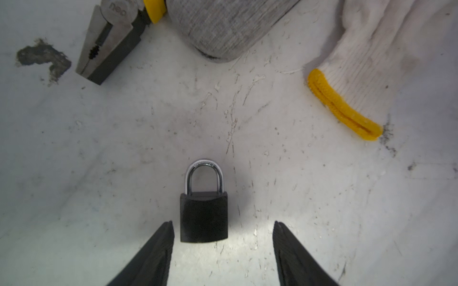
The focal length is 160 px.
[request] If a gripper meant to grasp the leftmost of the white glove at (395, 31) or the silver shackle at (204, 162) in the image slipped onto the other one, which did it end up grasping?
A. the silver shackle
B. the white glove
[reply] B
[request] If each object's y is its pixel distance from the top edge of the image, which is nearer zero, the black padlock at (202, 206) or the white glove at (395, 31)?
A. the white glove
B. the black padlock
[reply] A
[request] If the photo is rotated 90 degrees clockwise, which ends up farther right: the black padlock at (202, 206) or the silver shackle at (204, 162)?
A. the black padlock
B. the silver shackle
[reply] B
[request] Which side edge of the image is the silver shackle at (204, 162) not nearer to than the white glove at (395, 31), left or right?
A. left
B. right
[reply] B
